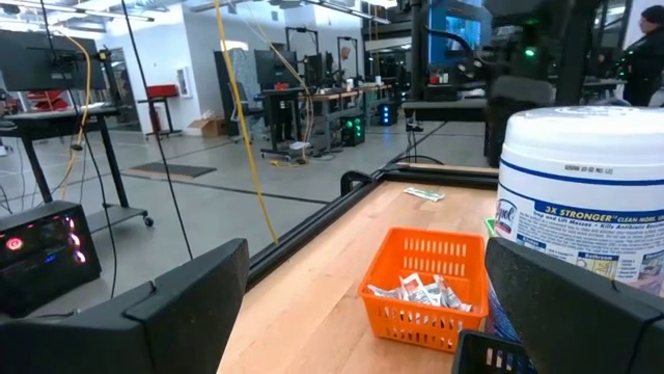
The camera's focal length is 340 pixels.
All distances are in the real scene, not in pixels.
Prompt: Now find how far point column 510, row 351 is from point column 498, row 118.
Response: The segment joining point column 498, row 118 and point column 510, row 351 has a length of 0.25 metres.

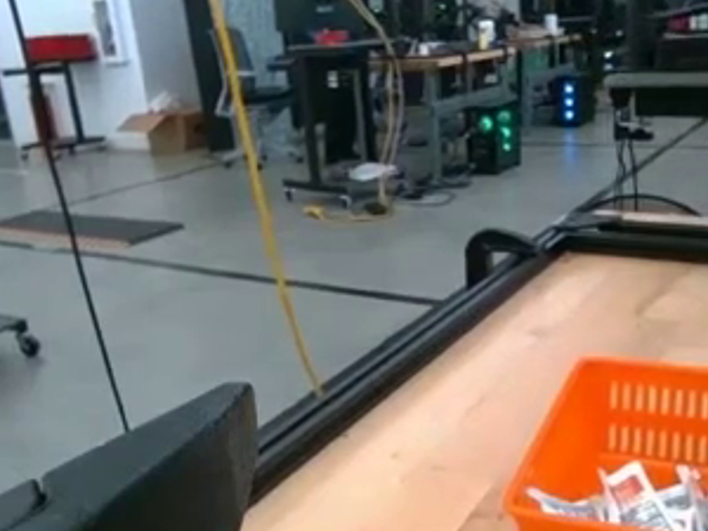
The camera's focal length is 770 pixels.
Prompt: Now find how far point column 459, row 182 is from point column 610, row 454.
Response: The segment joining point column 610, row 454 and point column 459, row 182 has a length of 3.60 metres.

